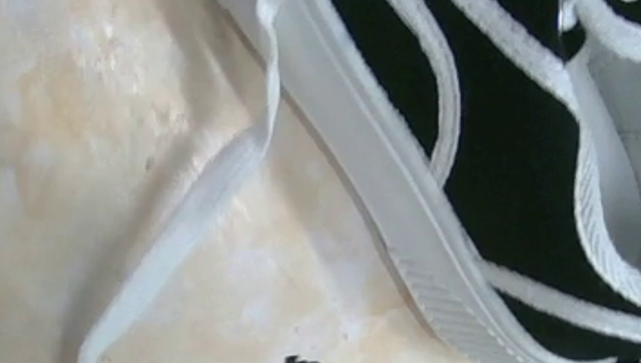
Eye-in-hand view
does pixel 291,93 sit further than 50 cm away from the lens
no
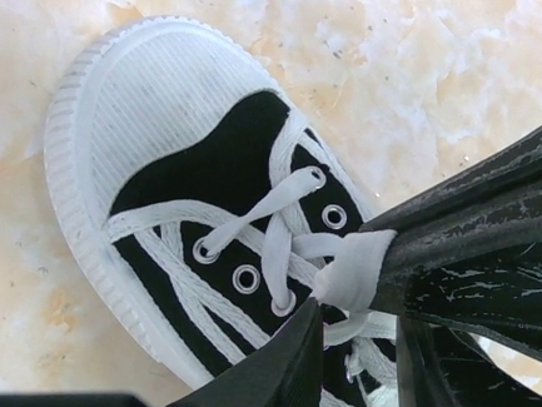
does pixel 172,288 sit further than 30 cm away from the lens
no
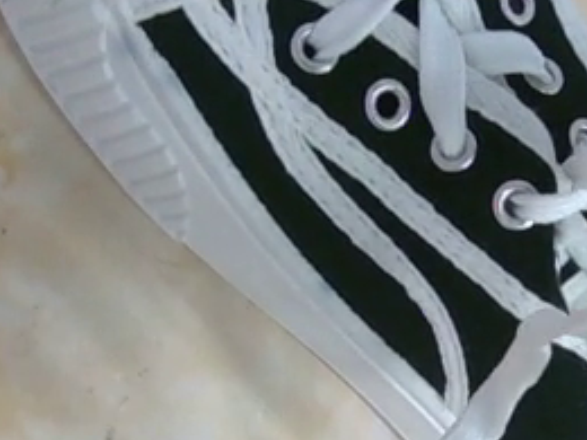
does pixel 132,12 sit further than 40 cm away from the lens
no
